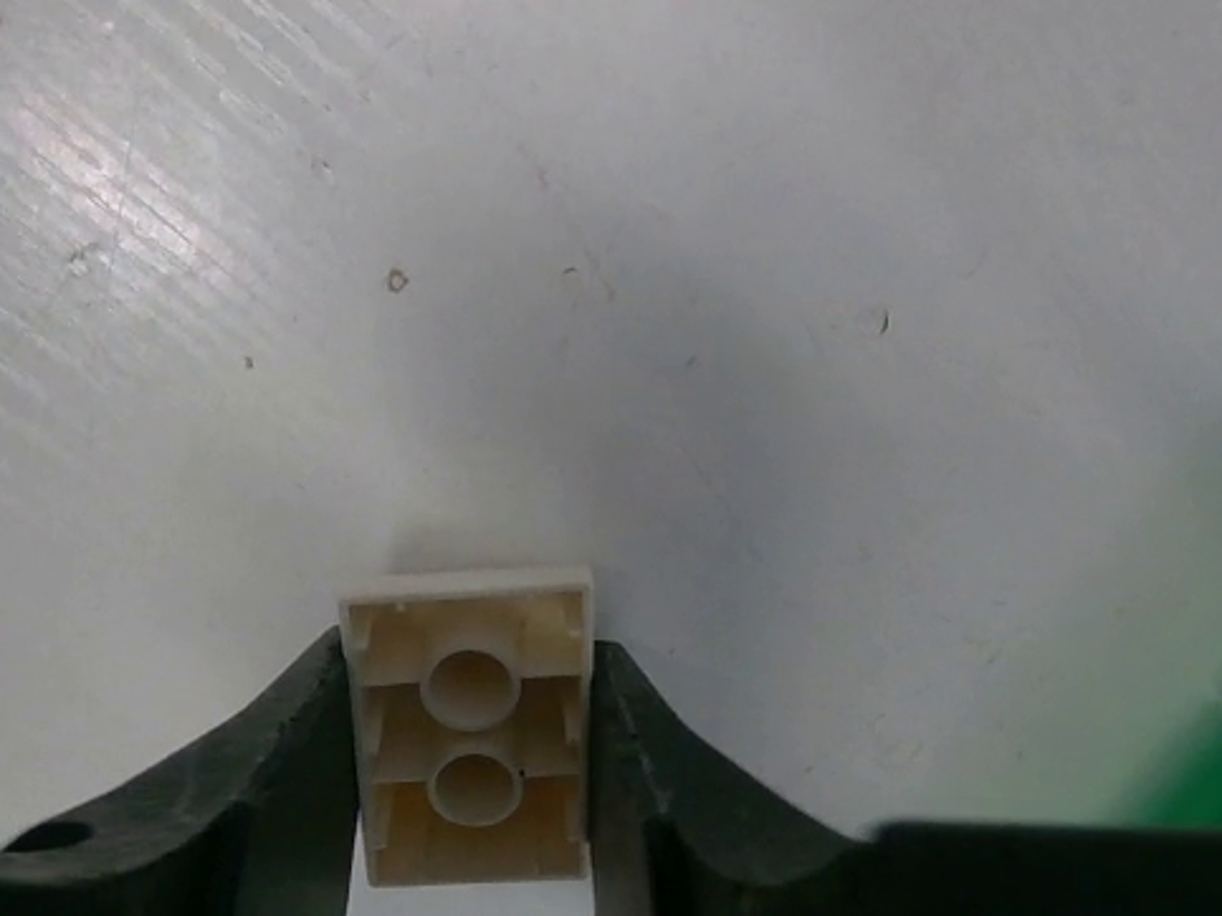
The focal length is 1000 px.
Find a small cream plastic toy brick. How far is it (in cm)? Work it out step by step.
Location: (474, 793)
Endpoints: (464, 572), (480, 881)
Size in the image = √((480 - 464)² + (881 - 572)²) = 309 px
Real size ≈ 4.3 cm
Depth = focal length · real size / size in the image = 1000 · 4.3 / 309 = 13.9 cm
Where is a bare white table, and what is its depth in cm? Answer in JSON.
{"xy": [64, 312], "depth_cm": 12.5}
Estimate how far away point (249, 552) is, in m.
0.140
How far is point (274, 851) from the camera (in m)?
0.087
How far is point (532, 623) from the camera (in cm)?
13.2
